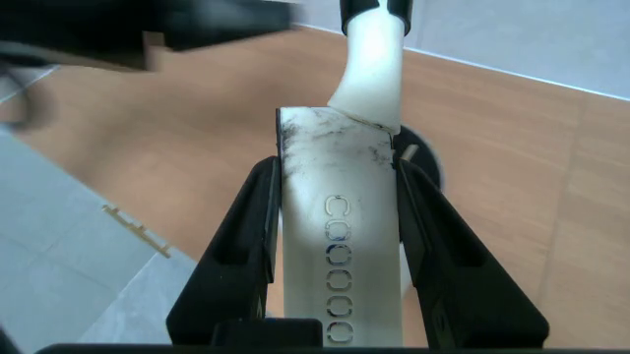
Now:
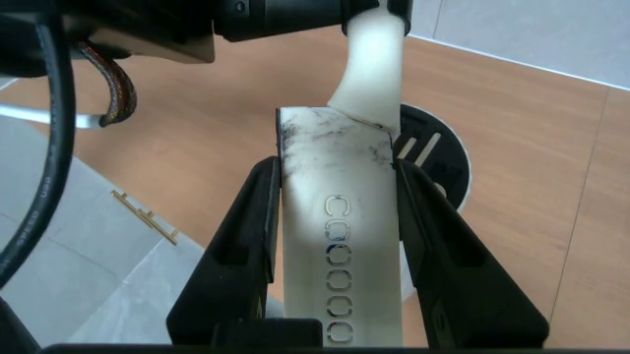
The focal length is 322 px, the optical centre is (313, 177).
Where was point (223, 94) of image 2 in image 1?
[213, 108]
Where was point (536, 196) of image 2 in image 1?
[519, 201]
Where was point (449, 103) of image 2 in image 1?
[434, 112]
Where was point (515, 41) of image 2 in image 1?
[495, 50]
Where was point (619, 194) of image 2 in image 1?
[598, 197]
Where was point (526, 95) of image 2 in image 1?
[507, 102]
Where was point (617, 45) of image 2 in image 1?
[591, 54]
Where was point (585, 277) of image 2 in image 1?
[566, 280]
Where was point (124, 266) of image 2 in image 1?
[119, 280]
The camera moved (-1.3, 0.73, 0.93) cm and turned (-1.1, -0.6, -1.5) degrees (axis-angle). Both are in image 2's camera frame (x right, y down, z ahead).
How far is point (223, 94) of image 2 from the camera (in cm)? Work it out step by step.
Same point in image 1: (213, 108)
Lens distortion: small
Without the rotation = (213, 108) rotated by (1.1, 0.6, 1.5) degrees = (218, 99)
Disparity in x = 218 - 223 = -5 px, too small to triangulate
Depth by eye ~ 67.8 cm
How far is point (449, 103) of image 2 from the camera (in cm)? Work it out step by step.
Same point in image 1: (434, 112)
Lens distortion: small
Without the rotation = (434, 112) rotated by (1.1, 0.6, 1.5) degrees = (440, 109)
Disparity in x = 440 - 449 = -9 px, too small to triangulate
Depth by eye ~ 58.1 cm
